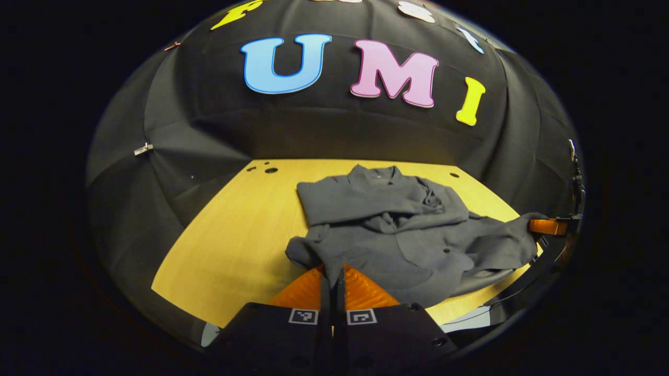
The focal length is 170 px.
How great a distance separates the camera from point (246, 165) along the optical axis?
67.6cm

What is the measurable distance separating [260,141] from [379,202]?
1.900 ft

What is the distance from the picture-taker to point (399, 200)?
14.29 inches

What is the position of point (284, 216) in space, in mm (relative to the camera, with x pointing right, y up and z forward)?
(-117, -68, 380)

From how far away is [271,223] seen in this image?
0.36 metres

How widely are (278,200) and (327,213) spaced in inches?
6.62

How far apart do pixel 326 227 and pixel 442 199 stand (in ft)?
1.15

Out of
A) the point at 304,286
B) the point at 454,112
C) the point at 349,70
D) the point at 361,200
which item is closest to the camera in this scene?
the point at 304,286

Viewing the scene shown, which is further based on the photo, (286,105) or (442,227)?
(286,105)

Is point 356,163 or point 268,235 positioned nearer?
point 268,235

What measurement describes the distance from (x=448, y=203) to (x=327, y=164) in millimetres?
499

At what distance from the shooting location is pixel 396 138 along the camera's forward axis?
0.66m

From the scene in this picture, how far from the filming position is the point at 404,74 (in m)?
0.44

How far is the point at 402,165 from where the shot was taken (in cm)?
72.6

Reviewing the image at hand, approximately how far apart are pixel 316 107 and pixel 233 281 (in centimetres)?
64.4

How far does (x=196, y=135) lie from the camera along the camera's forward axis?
1.690ft

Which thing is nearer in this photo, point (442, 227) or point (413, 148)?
point (442, 227)

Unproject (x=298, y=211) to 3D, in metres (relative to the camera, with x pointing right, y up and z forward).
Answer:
(-0.086, -0.055, 0.402)

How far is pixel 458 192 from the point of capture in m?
0.53

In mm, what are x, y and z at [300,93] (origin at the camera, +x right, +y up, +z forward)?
(-119, 404, 503)

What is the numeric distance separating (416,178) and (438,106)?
0.39 m

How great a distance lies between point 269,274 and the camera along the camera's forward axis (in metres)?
0.24

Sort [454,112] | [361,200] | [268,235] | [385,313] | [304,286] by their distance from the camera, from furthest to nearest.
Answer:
1. [454,112]
2. [361,200]
3. [268,235]
4. [304,286]
5. [385,313]
